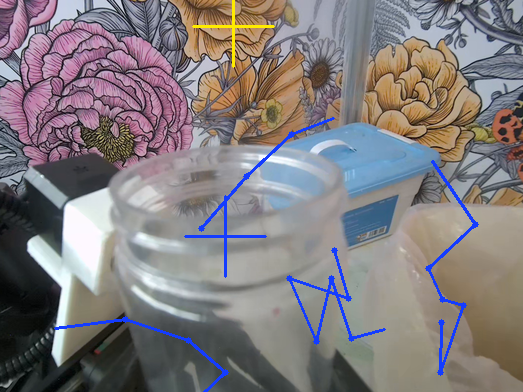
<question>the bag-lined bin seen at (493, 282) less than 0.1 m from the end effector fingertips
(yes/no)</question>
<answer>no</answer>
